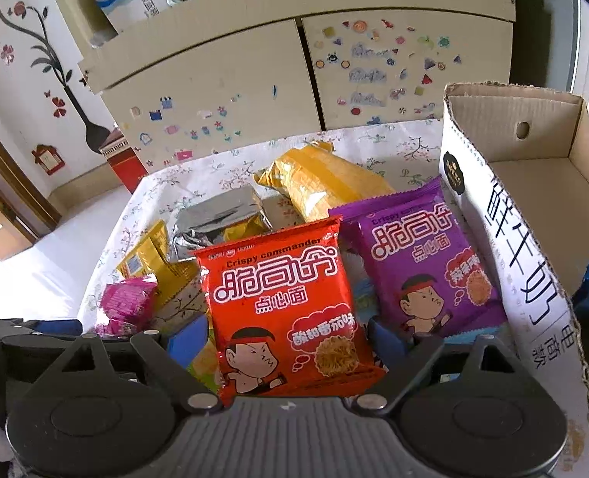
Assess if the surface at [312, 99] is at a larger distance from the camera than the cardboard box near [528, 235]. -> yes
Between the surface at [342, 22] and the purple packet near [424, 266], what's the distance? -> 259 mm
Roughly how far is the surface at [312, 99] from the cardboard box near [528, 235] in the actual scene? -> 274 mm
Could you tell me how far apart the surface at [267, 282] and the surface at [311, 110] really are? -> 249 mm
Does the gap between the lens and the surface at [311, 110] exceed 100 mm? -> yes
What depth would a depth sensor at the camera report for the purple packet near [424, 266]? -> 156 mm
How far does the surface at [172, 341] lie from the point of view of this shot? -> 89 mm
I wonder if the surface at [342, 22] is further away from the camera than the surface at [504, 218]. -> yes
